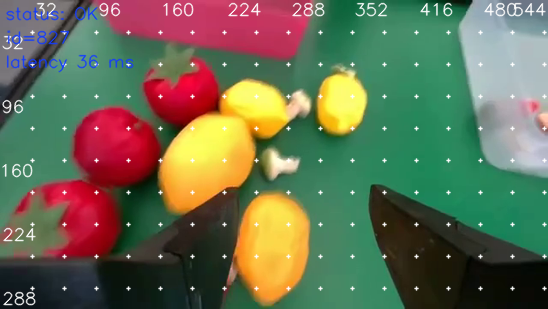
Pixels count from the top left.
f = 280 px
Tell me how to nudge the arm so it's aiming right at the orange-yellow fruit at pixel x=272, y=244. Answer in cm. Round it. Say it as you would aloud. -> one centimetre to the left / eight centimetres down
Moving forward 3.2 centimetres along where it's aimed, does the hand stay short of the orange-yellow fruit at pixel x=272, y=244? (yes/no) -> yes
